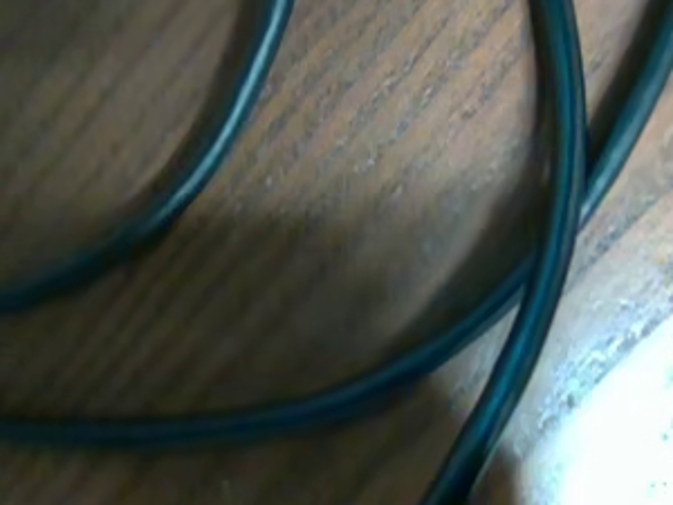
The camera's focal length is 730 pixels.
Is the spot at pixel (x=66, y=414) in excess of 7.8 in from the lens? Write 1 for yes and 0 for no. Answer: 0
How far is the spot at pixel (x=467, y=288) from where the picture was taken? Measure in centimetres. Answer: 10.2
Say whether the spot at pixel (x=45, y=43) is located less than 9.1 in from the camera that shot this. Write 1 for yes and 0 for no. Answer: 1
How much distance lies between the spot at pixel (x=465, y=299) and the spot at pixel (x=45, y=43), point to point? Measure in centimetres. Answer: 6.9
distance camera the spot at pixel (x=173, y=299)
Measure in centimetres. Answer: 10.3
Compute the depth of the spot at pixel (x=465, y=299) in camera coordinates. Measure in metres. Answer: 0.102
